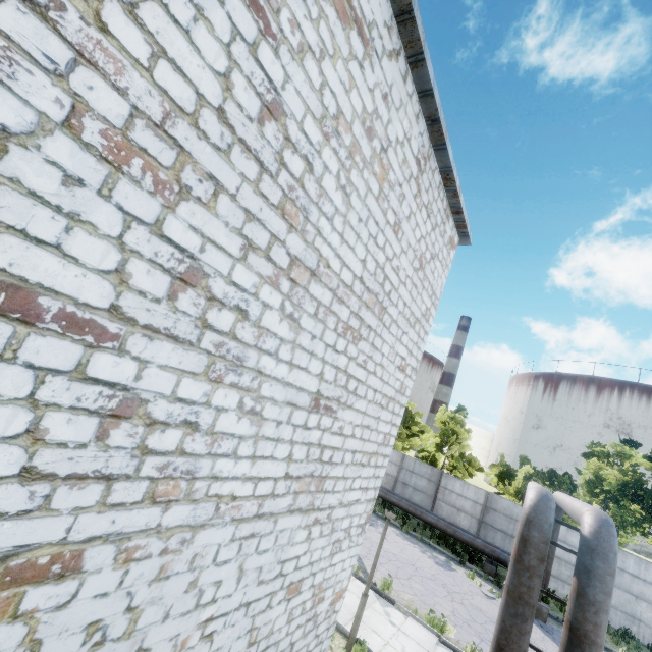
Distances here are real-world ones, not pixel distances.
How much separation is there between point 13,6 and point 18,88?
422 millimetres

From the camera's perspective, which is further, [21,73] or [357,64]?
[357,64]

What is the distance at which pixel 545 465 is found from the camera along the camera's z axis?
71.8m

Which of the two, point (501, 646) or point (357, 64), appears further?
point (501, 646)

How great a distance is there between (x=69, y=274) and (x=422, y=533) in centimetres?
2285

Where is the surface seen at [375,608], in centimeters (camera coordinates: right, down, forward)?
(155, 888, 1023)

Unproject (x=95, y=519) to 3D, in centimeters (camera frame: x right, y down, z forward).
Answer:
(-195, 163, 275)

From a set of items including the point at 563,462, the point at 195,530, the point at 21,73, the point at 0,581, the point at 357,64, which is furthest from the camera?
the point at 563,462

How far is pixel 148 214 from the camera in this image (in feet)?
8.67

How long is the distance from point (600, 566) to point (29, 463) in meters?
8.83

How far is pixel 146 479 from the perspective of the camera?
10.0 ft

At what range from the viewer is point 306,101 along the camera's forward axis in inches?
148

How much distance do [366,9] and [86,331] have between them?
5.18 meters

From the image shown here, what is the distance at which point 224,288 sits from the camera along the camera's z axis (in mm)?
3355

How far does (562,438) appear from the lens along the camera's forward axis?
71.1 m

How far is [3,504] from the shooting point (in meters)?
2.25

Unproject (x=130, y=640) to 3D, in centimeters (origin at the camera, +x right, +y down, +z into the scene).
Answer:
(-194, 312, 324)

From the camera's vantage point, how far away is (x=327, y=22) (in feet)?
12.5

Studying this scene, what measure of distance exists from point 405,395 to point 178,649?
6148mm

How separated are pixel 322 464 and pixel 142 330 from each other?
3.93 meters

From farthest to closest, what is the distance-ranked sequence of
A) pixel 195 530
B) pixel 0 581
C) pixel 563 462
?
pixel 563 462
pixel 195 530
pixel 0 581

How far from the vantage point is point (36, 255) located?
214 cm

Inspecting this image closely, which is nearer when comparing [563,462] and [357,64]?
[357,64]
